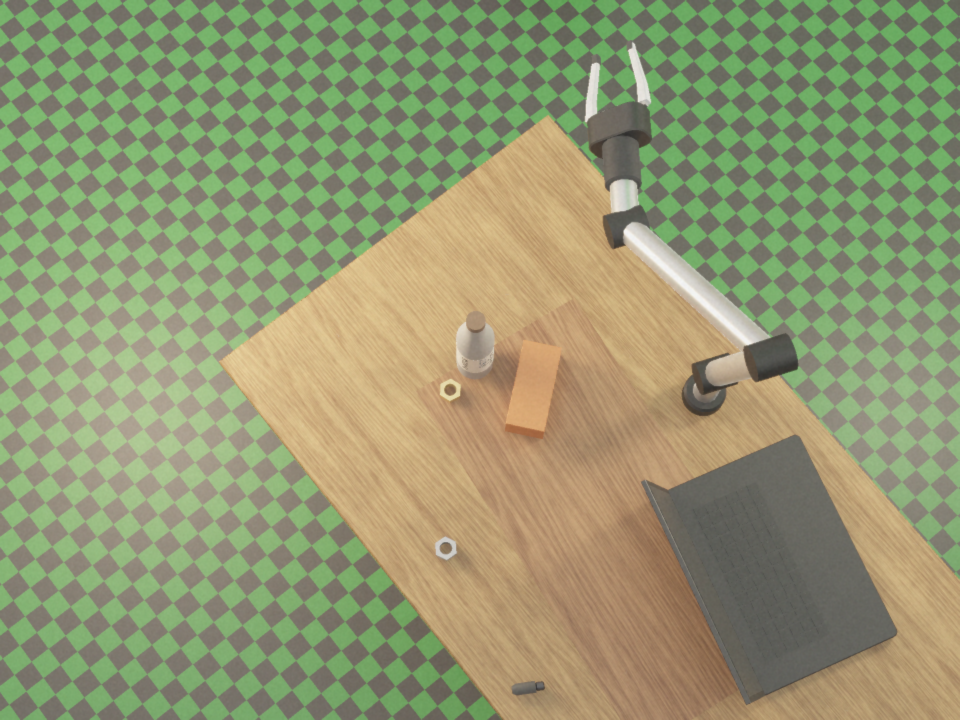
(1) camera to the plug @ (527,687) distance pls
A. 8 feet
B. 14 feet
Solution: A
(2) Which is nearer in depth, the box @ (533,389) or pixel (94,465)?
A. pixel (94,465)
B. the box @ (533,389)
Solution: B
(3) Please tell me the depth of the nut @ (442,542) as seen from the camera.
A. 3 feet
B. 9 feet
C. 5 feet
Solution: B
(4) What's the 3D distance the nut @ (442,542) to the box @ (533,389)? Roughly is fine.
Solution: 1 foot.
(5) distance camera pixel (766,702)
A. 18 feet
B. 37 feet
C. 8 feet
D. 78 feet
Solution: C
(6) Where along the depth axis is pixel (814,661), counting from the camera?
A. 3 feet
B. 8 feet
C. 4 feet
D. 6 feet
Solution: B
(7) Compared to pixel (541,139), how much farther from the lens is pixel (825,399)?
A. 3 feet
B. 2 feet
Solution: B
